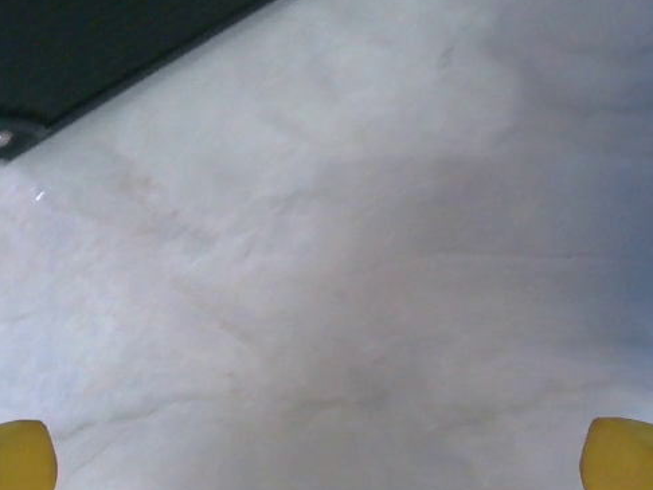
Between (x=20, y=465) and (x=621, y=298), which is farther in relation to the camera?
(x=621, y=298)

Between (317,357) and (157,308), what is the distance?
0.067 meters

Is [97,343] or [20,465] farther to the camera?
[97,343]

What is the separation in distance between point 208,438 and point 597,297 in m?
0.150

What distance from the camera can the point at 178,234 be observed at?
8.43 inches

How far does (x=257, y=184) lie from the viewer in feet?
0.708

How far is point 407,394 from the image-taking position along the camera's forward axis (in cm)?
19.0

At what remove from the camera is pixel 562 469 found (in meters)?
0.178

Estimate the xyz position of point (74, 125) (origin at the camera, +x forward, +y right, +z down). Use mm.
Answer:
(232, -113, -54)

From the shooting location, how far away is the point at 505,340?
191 mm

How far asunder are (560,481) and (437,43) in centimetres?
17.3

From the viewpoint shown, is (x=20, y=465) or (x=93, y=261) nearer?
(x=20, y=465)

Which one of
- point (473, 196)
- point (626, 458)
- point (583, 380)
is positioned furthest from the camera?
point (473, 196)

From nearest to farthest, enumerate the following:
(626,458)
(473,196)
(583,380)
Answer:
1. (626,458)
2. (583,380)
3. (473,196)

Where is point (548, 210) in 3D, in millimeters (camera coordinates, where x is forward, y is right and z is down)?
(200, 84, -13)

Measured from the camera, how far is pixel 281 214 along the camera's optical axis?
0.212 metres

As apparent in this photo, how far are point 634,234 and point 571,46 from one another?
0.081 meters

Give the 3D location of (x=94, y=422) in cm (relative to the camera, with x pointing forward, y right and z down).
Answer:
(19.9, -8.9, 6.8)

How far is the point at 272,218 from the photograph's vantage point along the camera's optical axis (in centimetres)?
21.2

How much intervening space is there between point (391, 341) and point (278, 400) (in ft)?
0.154

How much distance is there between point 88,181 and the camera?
0.738 ft

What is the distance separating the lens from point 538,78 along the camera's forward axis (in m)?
0.214
